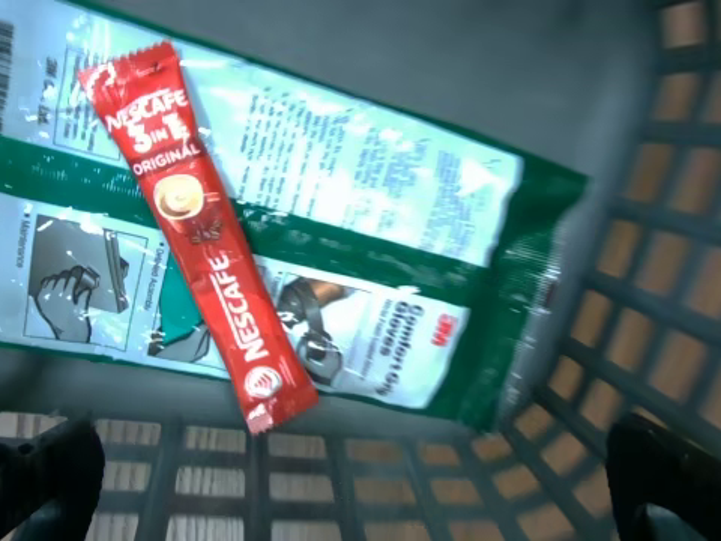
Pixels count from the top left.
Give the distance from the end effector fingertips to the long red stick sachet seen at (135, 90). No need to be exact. about 144 mm
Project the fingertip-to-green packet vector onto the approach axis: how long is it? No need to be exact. about 125 mm
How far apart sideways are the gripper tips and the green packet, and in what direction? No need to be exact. right 19 mm
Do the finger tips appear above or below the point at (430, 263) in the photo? below
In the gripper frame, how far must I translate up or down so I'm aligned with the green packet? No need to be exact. up 4 mm
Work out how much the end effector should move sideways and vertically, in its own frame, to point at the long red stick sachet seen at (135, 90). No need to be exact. left 77 mm, up 54 mm
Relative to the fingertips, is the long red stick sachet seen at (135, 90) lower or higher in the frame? higher
